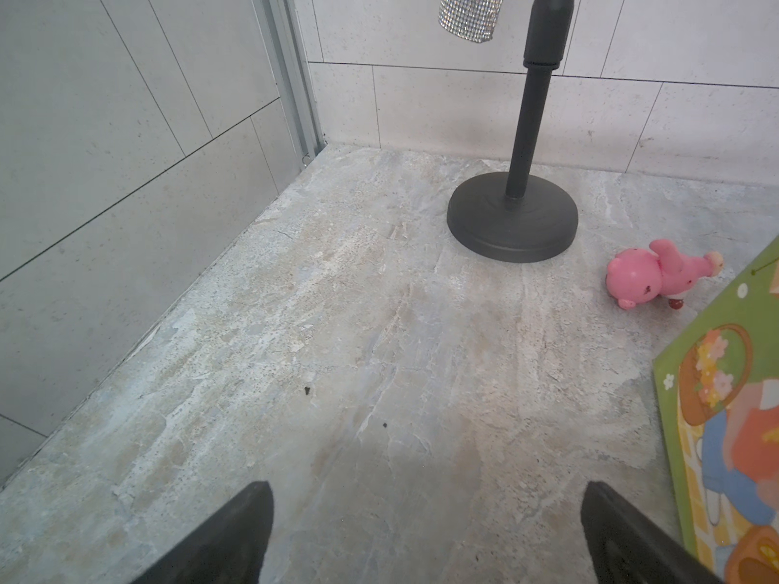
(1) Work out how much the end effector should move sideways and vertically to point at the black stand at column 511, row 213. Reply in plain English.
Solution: To face the black stand at column 511, row 213 head-on, the hand should translate 69 mm to the right and 28 mm up.
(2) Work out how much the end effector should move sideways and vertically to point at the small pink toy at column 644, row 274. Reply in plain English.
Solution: To face the small pink toy at column 644, row 274 head-on, the hand should translate 138 mm to the right and 10 mm up.
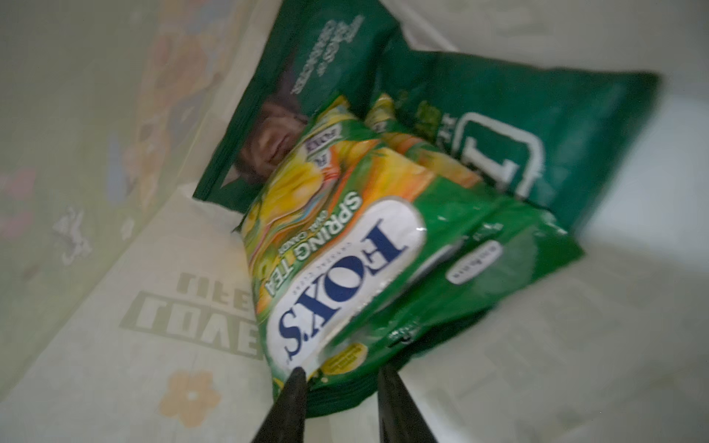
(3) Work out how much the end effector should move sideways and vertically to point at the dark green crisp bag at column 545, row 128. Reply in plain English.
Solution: To face the dark green crisp bag at column 545, row 128 head-on, the hand should translate 97 mm to the right and 77 mm up.
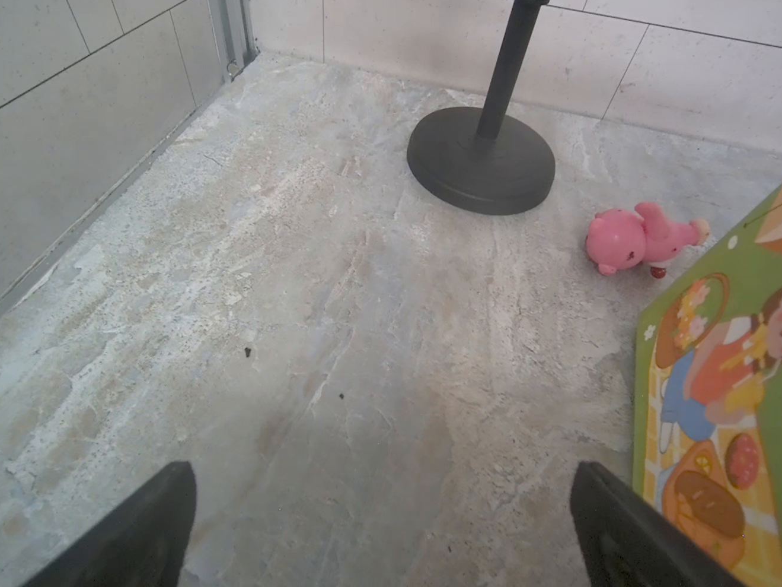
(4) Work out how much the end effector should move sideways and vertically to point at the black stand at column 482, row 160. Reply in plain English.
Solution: To face the black stand at column 482, row 160 head-on, the hand should translate 69 mm to the right and 10 mm up.
